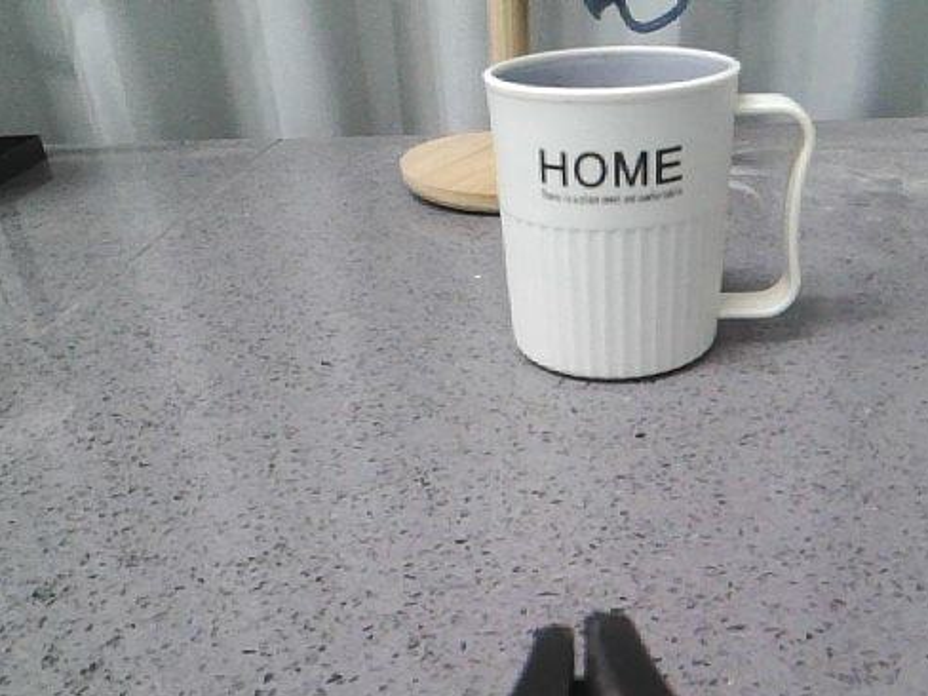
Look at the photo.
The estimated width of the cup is 10.4 cm.
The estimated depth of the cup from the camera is 28.3 cm.
